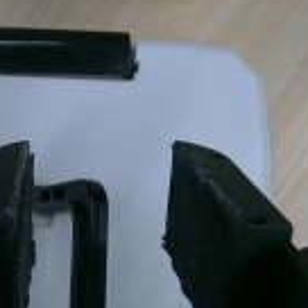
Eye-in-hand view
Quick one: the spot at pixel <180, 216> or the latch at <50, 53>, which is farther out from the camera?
latch at <50, 53>
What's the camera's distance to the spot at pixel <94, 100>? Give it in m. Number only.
0.196
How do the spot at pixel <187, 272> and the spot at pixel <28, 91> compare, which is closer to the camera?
spot at pixel <187, 272>
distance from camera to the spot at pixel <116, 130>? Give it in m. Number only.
0.195
